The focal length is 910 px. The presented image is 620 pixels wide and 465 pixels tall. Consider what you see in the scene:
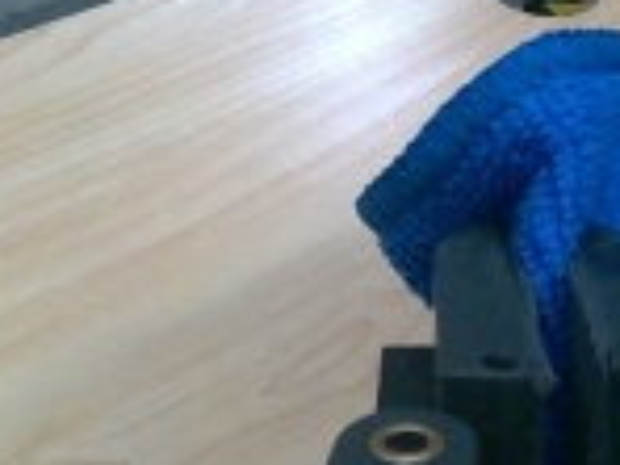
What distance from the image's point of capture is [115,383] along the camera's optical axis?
9.74 inches

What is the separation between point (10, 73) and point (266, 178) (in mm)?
108

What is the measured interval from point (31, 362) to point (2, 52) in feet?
0.470

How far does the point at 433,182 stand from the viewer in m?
0.109

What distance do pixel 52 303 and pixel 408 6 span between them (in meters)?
0.182

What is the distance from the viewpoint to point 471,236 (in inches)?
4.14

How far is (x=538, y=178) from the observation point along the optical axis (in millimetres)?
102

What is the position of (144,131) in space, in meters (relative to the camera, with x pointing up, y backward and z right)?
(0.034, -0.316, -0.054)

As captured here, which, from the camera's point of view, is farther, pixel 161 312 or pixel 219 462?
pixel 161 312

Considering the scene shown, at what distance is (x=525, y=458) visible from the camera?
76mm

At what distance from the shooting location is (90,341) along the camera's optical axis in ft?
0.844

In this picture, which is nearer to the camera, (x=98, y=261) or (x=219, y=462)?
(x=219, y=462)

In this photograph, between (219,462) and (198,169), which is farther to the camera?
(198,169)

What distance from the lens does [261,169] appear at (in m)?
0.301

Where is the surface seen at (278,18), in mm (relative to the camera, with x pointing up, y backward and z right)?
(82, -357, -11)

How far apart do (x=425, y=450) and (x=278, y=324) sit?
18.8cm

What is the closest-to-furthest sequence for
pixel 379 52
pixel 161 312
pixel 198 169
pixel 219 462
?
1. pixel 219 462
2. pixel 161 312
3. pixel 198 169
4. pixel 379 52

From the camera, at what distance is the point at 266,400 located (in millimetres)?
241

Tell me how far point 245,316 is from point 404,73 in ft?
0.396

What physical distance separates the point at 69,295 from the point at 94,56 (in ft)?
0.371

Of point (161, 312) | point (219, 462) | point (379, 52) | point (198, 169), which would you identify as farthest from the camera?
point (379, 52)

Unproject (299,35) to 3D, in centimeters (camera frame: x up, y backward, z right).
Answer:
(7.4, -35.0, -0.3)

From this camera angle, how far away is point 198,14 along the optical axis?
0.362 metres
